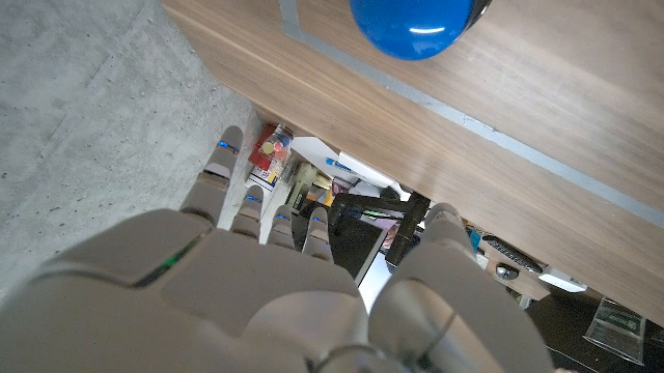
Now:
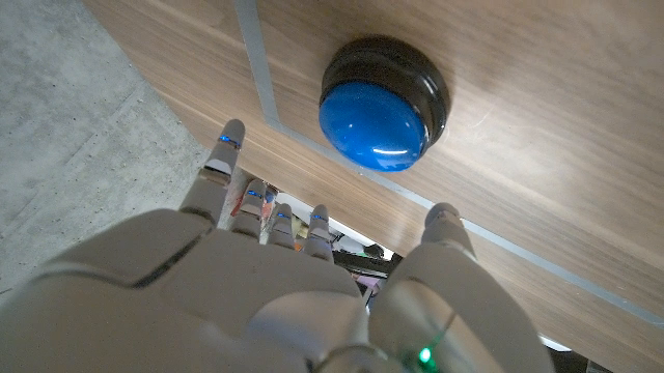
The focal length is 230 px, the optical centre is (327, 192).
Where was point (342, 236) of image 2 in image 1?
[359, 182]
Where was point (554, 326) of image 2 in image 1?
[574, 260]
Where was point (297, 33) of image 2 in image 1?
out of view
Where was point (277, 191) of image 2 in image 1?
[293, 133]
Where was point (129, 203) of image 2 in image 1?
[151, 136]
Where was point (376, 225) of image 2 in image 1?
[397, 157]
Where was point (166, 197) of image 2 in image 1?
[186, 134]
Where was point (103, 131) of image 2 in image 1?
[118, 52]
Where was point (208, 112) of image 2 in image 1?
[221, 29]
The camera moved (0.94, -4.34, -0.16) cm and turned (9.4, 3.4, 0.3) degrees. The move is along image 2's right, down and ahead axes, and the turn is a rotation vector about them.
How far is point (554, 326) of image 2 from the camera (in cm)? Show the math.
In image 1: (574, 260)
Lens distortion: small, but non-square pixels can throw off triangulation
Depth by eye ≈ 39.5 cm
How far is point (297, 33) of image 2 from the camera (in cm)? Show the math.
In image 1: out of view, so can't triangulate
Depth by eye ≈ 15.4 cm
